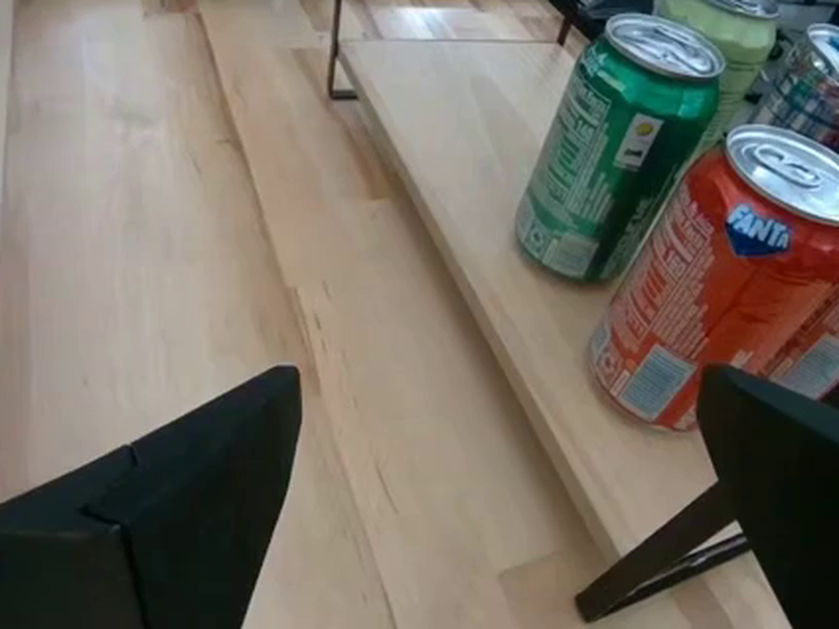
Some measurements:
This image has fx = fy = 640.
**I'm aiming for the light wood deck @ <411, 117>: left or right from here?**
Left.

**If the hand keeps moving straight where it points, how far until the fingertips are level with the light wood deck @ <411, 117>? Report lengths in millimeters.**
~334 millimeters.

